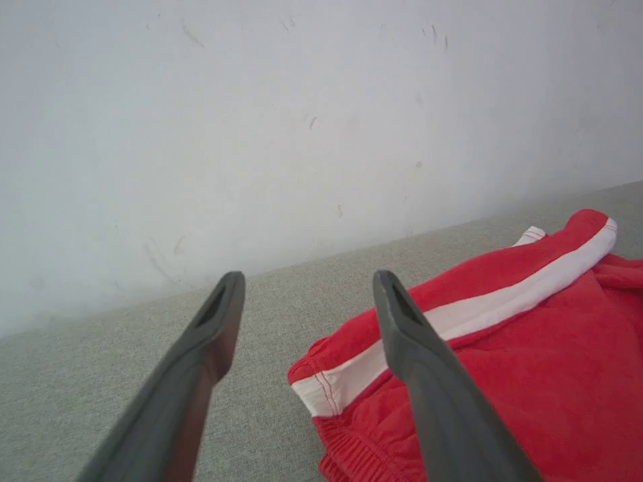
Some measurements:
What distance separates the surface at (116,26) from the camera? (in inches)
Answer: 12.1
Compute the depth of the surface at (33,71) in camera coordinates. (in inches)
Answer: 12.1
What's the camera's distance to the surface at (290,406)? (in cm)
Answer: 20.5
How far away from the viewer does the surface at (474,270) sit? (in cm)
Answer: 27.1
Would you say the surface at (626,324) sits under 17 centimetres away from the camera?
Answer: No
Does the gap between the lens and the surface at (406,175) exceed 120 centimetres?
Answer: No
